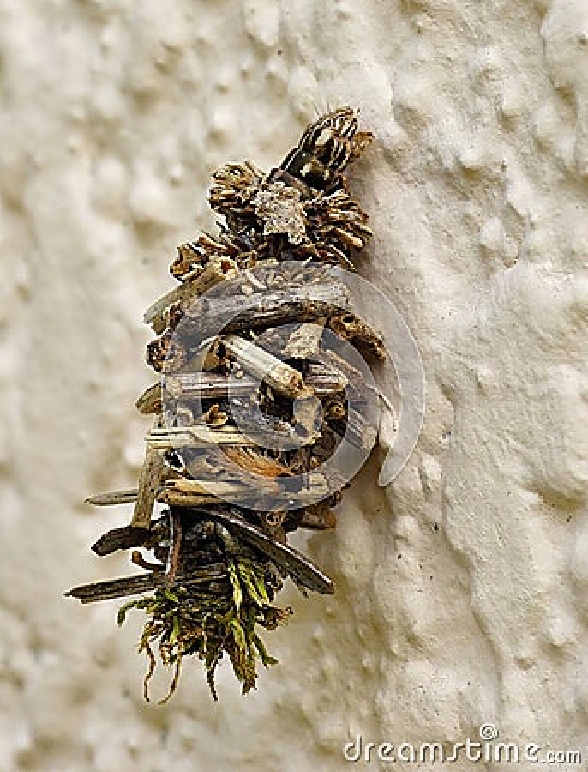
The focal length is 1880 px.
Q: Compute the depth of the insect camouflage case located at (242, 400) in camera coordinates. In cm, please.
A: 12.6 cm.
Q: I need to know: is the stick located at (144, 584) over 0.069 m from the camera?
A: Yes.
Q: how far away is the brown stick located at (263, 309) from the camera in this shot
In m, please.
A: 0.128 m.
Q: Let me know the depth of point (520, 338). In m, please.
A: 0.125 m.
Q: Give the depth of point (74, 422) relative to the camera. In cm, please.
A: 15.6 cm.
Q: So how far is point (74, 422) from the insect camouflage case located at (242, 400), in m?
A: 0.034 m.
